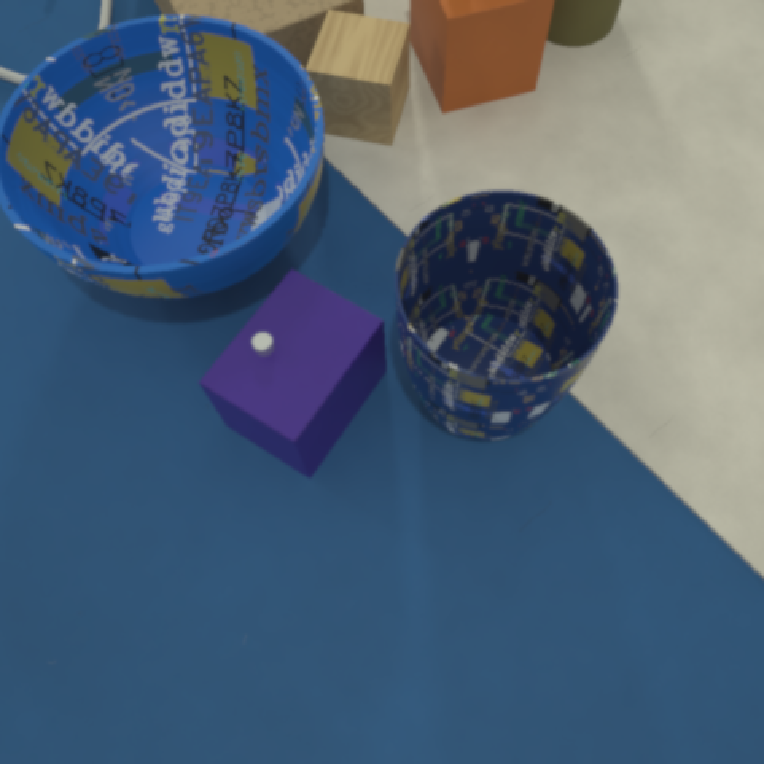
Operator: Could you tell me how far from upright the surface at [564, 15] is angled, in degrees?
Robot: 1
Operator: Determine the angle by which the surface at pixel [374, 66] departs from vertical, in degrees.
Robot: 90
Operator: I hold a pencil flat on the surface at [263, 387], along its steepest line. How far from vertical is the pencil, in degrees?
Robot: 90
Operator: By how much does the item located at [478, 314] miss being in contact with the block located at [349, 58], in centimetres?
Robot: 11
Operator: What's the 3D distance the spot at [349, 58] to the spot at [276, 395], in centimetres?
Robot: 20
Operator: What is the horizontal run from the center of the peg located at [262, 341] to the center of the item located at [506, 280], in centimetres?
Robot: 10
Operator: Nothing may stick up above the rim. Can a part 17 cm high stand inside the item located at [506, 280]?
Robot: No.
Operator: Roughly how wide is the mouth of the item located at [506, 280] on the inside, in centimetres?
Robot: 8
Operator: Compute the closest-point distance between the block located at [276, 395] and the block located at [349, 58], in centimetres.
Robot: 12
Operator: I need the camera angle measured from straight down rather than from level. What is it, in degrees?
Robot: 24
